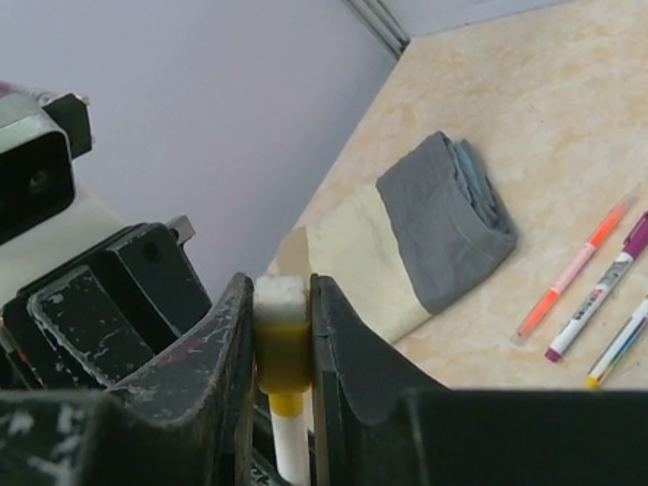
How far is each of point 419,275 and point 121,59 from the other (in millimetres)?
484

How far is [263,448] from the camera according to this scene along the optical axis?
17.6cm

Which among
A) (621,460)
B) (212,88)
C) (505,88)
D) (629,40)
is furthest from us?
(212,88)

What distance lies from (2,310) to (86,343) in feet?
0.098

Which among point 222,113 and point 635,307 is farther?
point 222,113

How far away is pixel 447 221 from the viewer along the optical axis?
1.814 feet

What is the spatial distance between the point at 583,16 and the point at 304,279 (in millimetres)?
651

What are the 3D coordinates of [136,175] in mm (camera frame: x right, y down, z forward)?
(-256, -92, 766)

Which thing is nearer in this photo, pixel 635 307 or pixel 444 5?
pixel 635 307

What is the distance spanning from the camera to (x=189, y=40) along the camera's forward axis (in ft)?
2.558

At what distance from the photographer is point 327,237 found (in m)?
0.674

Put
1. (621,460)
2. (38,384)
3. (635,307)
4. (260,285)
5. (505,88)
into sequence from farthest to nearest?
1. (505,88)
2. (635,307)
3. (38,384)
4. (260,285)
5. (621,460)

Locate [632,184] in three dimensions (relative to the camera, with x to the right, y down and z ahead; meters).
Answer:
(0.258, -0.049, 0.482)

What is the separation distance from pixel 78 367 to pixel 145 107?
2.110 ft

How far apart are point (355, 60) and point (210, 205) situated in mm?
344

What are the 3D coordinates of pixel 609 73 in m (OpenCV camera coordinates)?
(0.285, -0.169, 0.569)

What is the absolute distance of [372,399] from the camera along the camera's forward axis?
76 mm

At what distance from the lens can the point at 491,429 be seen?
34 millimetres

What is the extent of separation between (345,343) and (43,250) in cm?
14.2

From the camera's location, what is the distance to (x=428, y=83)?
0.793 meters

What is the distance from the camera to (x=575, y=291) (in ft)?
1.522

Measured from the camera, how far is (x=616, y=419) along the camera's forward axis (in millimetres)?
35

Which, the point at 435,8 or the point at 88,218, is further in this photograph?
the point at 435,8
